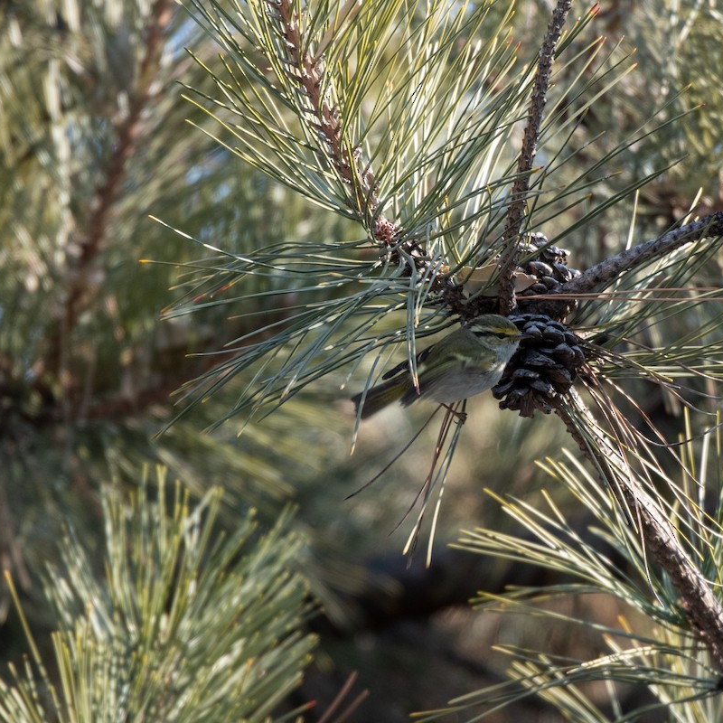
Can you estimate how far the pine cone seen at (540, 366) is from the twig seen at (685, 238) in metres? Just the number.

0.093

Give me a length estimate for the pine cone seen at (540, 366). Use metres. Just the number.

0.048

